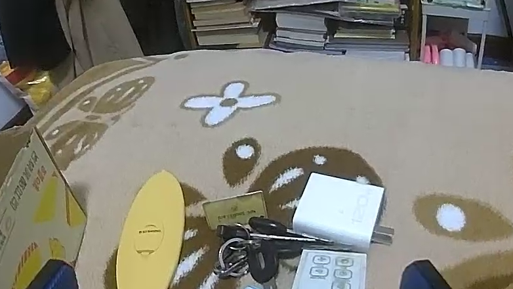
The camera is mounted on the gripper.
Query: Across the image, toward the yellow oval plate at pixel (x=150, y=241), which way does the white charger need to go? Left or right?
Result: Left.
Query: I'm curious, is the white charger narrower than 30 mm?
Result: Nope.
